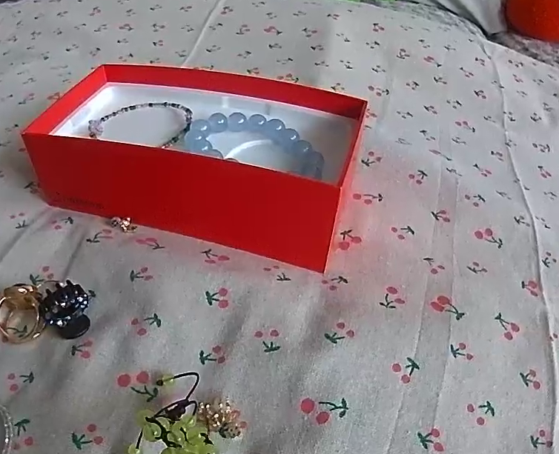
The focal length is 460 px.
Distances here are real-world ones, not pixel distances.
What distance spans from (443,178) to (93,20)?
1.341 feet

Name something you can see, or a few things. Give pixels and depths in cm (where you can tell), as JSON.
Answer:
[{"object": "blue bead bracelet", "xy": [262, 127]}, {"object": "red box", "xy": [183, 182], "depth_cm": 22.2}, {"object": "thin dark bracelet", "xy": [141, 115]}, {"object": "green beaded bracelet", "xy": [180, 441]}]

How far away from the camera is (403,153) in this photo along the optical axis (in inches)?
12.29

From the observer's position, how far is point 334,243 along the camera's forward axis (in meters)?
0.25

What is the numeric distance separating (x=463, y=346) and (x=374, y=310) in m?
0.05

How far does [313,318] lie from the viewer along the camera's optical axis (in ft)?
0.67

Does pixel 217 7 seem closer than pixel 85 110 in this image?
No

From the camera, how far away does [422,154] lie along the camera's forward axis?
0.32 m

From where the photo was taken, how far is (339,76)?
38.7 centimetres

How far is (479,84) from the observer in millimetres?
406

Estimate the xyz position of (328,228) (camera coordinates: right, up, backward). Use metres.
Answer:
(0.023, 0.000, -0.215)

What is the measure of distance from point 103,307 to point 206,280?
5.1 cm

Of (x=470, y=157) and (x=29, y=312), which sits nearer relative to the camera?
(x=29, y=312)

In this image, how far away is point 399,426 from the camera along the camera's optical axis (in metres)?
0.17

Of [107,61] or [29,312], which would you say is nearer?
[29,312]

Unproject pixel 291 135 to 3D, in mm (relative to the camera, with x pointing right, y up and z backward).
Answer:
(8, 52, -254)

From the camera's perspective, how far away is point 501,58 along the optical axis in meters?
0.46

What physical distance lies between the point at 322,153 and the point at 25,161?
203mm
